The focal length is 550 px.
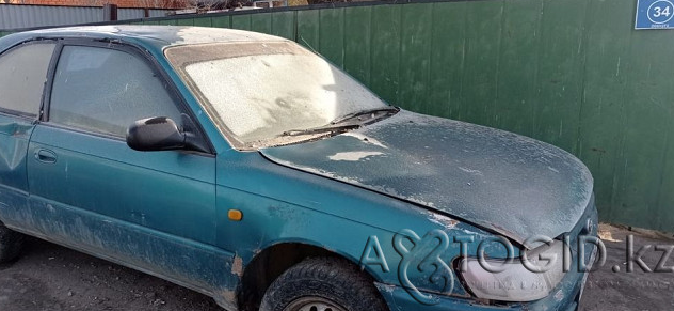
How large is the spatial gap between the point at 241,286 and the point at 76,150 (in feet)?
4.26

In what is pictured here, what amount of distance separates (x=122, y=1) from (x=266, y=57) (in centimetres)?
1561

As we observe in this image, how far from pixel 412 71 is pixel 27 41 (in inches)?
131

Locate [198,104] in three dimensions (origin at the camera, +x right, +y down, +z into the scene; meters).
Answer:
(-0.69, -0.26, 2.76)

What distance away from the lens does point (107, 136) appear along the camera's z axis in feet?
10.0

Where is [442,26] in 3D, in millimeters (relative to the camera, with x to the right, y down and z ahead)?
(989, -1216, 5207)

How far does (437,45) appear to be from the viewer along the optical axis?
5.27m

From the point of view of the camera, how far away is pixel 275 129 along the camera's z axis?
2920 millimetres

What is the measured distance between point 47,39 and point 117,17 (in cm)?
860

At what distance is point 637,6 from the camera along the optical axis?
4.39 m

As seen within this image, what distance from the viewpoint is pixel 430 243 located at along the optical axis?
7.08 ft

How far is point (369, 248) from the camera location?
7.34ft

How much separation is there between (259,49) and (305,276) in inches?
64.2

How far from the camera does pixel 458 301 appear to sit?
83.9 inches

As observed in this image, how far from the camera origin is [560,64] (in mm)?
4764

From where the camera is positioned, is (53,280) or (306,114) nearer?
(306,114)

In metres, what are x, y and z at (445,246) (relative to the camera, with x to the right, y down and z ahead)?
(0.42, 0.35, 2.15)

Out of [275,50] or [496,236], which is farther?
[275,50]

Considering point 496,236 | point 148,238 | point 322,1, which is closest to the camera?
point 496,236

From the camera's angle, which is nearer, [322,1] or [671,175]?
[671,175]

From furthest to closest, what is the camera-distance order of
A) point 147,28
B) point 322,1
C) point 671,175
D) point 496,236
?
point 322,1 → point 671,175 → point 147,28 → point 496,236

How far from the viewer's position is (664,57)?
4.37 meters

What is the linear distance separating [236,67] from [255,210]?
1.02 metres
